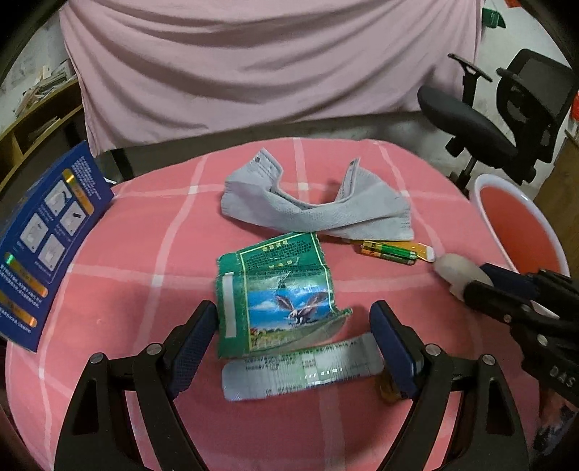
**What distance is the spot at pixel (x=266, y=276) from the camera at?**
12.2 centimetres

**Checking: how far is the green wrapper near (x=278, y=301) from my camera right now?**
11.8 centimetres

